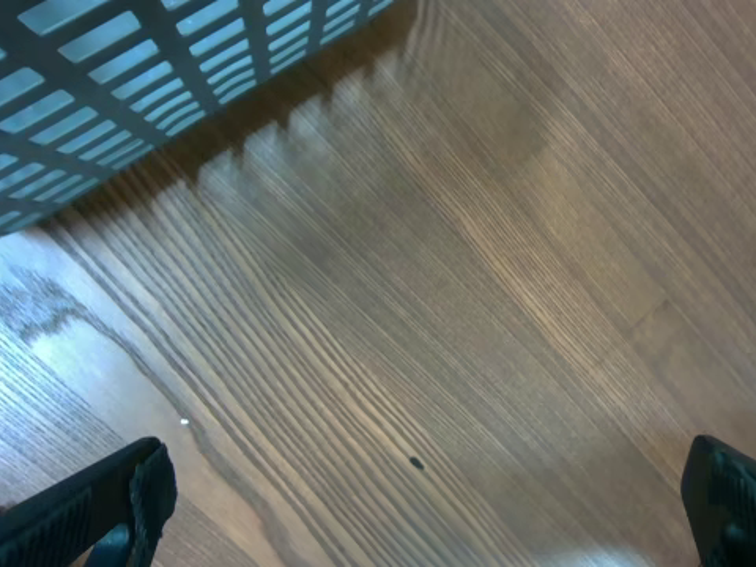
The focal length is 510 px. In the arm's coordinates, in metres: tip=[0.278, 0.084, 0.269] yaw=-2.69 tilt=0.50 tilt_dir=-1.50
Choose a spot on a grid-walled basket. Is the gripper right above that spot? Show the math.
Grid-walled basket: pixel (70, 81)
Where the gripper would land: (349, 332)
Error right in the picture ~ -0.108 m
Error up in the picture ~ 0.106 m
Picture right, in the arm's axes = (cos(yaw), sin(yaw)) = (cos(-2.69), sin(-2.69)) = (-0.900, -0.436)
Picture up, in the arm's axes = (-sin(yaw), cos(yaw)) = (0.436, -0.900)
Move = error right * picture right + error up * picture up = -0.108 * (-0.900, -0.436) + 0.106 * (0.436, -0.900) = (0.143, -0.048) m
Goal = tip + move = (0.278, 0.084) + (0.143, -0.048) = (0.421, 0.036) m
Length of the move = sqrt(0.143**2 + (-0.048)**2) = 0.151 m
Lined up (within 0.02 m)? 0.151 >= 0.02, so no
